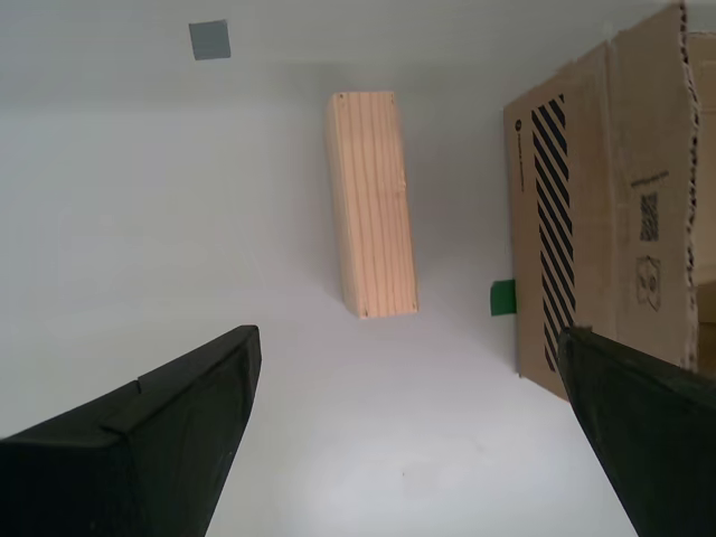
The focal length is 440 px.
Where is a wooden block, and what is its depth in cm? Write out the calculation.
Location: (364, 139)
Edges: (359, 93), (382, 316)
Size in the image = √((382 − 359)² + (316 − 93)²) = 224 px
Real size ≈ 12.3 cm
Depth = focal length × real size / size in the image = 440 × 12.3 / 224 = 24.2 cm
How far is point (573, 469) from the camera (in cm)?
34.4
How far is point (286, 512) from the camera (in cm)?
30.5
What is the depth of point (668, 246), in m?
0.160
